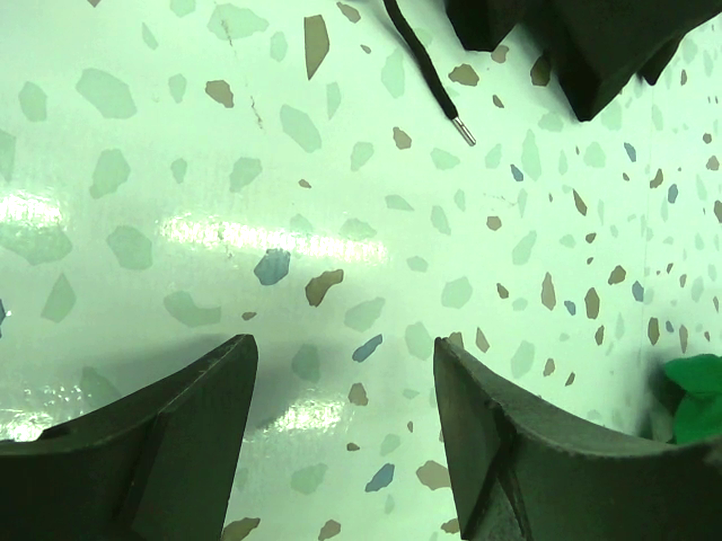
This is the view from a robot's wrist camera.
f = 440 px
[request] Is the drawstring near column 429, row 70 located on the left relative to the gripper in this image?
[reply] no
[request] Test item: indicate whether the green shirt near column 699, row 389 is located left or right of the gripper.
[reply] right
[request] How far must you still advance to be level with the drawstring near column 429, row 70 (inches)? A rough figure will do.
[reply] 5
